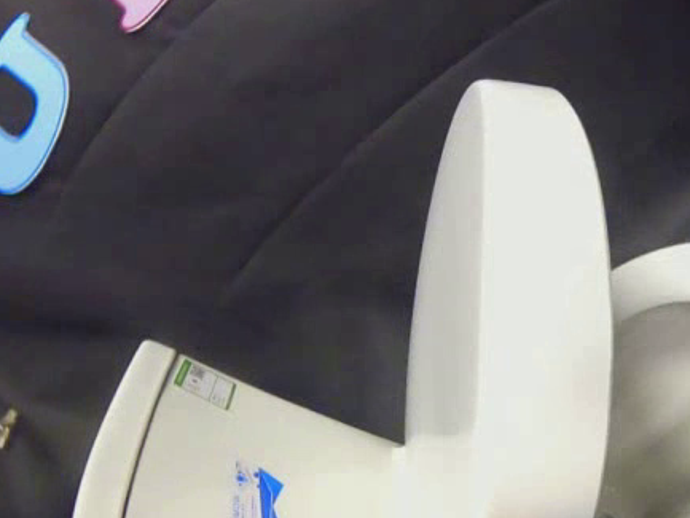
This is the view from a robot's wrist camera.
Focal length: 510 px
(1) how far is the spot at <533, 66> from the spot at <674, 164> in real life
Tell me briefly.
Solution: About 411 mm, straight-line.
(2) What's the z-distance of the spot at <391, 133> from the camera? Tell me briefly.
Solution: 847 mm or so.
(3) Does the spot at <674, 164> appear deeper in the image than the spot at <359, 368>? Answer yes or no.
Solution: No
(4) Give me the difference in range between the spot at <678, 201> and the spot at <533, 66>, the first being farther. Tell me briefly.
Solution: Estimated 151 mm.
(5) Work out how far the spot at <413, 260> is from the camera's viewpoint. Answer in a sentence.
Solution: It's 980 mm away.
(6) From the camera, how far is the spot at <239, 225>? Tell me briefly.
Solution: Estimated at 923 mm.
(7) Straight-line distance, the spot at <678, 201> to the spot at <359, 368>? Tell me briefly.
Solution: About 821 mm, straight-line.
